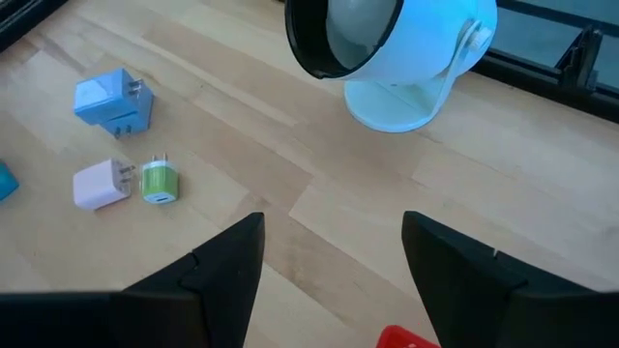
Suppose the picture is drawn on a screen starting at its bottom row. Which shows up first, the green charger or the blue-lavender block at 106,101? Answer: the green charger
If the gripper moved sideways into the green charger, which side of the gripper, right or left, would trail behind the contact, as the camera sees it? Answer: right
